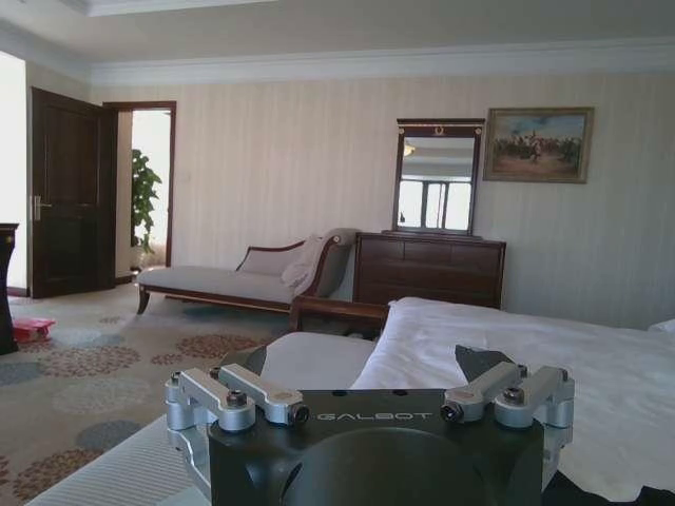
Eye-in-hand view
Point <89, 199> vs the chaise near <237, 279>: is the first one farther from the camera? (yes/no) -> Yes.
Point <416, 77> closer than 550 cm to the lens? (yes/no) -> Yes.
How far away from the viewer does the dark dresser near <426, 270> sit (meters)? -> 3.235 m.
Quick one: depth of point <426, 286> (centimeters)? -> 324.1 cm.
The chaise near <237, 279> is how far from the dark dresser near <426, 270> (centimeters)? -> 158.9 cm.
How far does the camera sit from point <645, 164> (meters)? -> 3.201 m.
